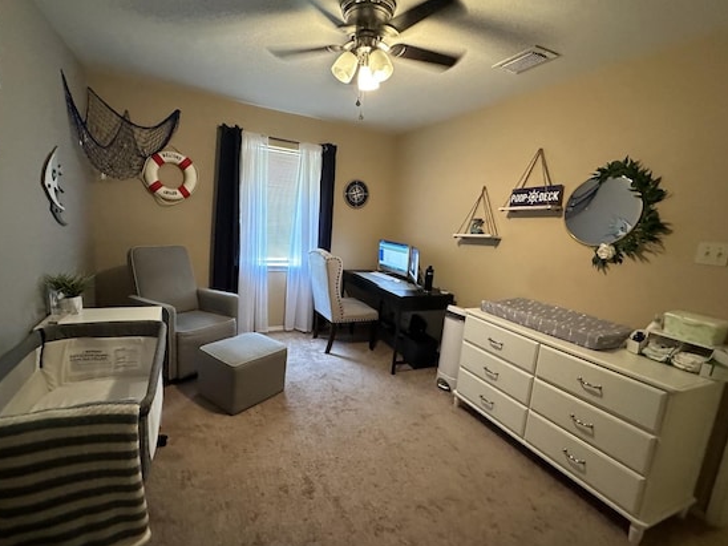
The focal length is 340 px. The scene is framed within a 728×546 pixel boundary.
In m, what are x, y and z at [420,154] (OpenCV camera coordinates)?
(0.59, -1.28, 3.79)

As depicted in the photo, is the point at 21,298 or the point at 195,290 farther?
the point at 195,290

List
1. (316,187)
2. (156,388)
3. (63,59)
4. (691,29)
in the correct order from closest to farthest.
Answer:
(156,388), (691,29), (63,59), (316,187)

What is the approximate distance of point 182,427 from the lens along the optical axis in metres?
2.00

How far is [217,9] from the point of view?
1716mm

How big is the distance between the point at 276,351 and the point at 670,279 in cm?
234

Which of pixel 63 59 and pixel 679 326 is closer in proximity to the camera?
pixel 679 326

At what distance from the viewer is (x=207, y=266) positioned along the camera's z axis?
3343mm

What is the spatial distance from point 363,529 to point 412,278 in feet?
7.36

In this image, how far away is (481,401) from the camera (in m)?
2.34

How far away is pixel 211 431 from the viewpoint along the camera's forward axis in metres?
2.00

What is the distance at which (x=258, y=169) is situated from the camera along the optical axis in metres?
3.33

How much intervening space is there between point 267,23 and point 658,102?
7.07ft

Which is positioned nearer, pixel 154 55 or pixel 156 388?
pixel 156 388

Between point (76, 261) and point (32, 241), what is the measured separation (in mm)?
796

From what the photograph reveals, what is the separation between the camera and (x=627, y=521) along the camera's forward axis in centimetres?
167

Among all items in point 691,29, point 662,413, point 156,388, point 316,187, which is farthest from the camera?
point 316,187

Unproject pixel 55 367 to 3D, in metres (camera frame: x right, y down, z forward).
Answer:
(-1.52, 0.47, 1.59)

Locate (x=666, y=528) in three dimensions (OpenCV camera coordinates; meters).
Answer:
(1.42, 1.21, 1.71)

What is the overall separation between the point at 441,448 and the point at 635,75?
2.43m

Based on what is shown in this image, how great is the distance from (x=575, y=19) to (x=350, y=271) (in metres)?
2.78

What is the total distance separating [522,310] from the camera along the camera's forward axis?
2331 millimetres

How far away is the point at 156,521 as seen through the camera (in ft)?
4.55
